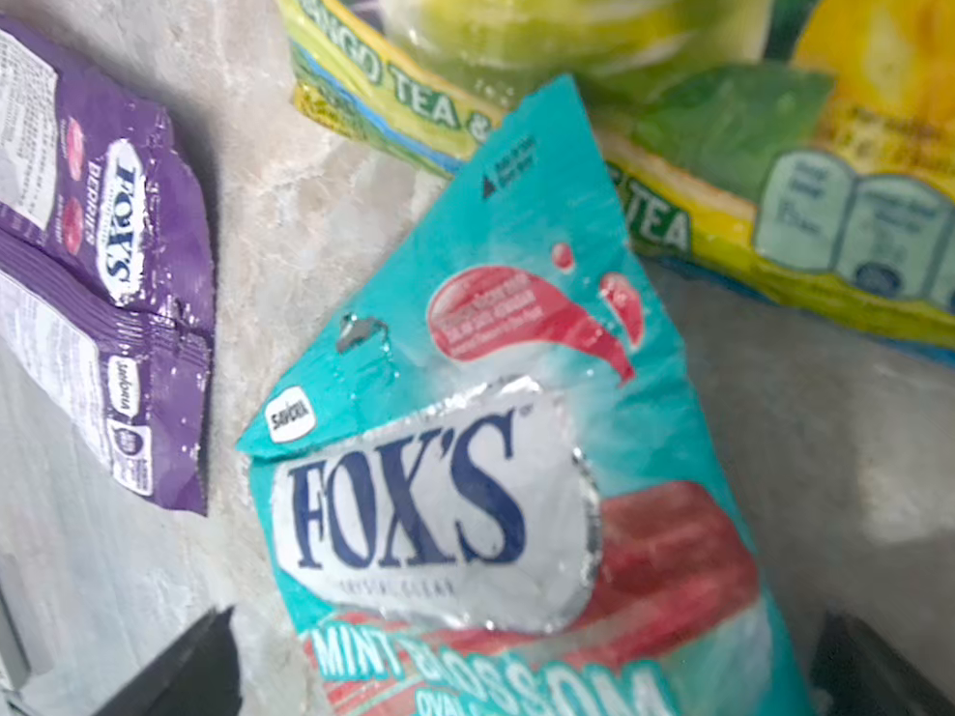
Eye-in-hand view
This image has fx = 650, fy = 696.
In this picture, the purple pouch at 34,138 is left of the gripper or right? Left.
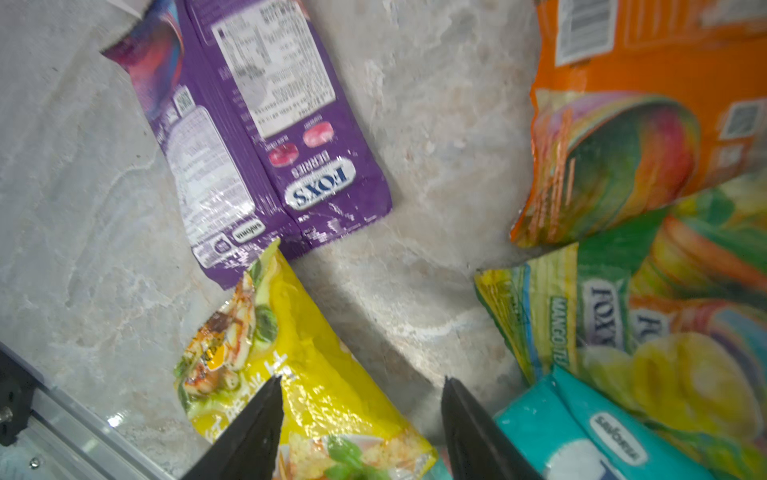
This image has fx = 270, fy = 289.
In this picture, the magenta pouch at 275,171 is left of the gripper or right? Left.
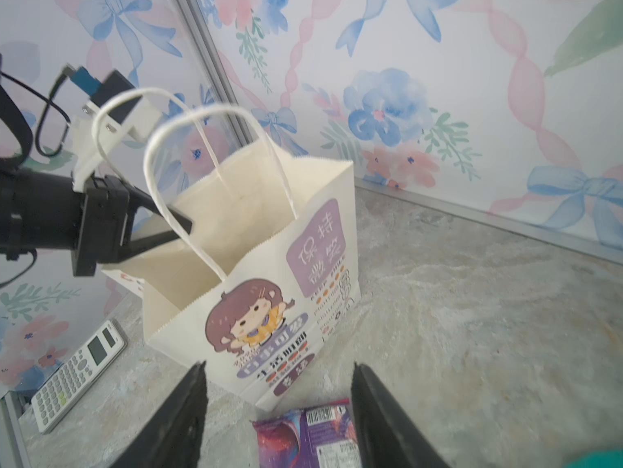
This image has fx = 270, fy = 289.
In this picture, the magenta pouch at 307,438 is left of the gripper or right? Right.
